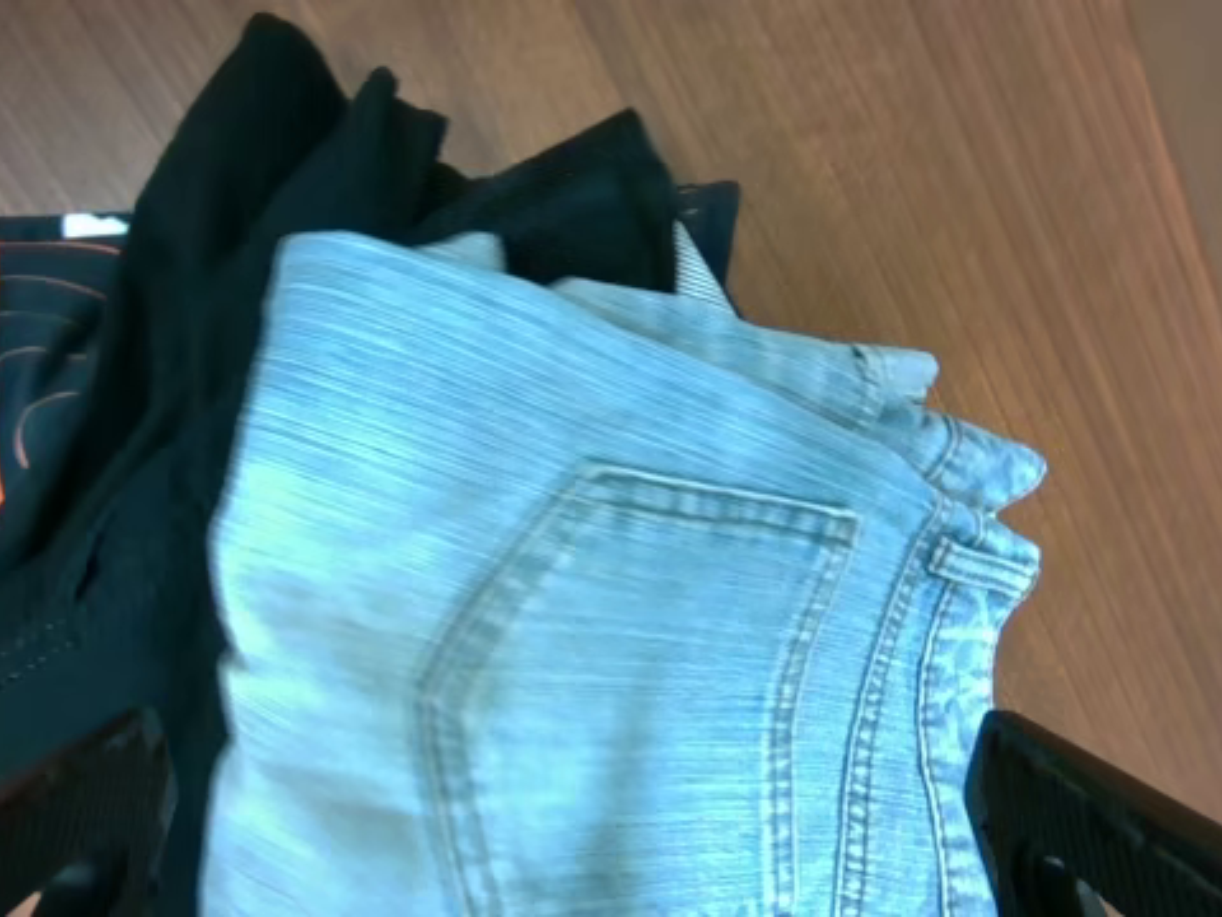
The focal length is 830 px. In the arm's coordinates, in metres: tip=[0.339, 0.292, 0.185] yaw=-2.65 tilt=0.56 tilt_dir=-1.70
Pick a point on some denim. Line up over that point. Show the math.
Denim: pixel (622, 571)
Where the gripper would land: (416, 593)
Offset right in the picture ≈ 0.054 m
Offset up in the picture ≈ 0.003 m
Picture right, in the arm's axes = (cos(yaw), sin(yaw)) = (cos(-2.65), sin(-2.65)) = (-0.882, -0.472)
Picture up, in the arm's axes = (-sin(yaw), cos(yaw)) = (0.472, -0.882)
Move = offset right · picture right + offset up · picture up = 0.054 · (-0.882, -0.472) + 0.003 · (0.472, -0.882) = (-0.046, -0.028) m
New position = tip + move = (0.339, 0.292) + (-0.046, -0.028) = (0.293, 0.264) m
Distance to move = √((-0.046)² + (-0.028)²) = 0.054 m
Already lined up (within 0.02 m)? 0.054 ≥ 0.02, so no
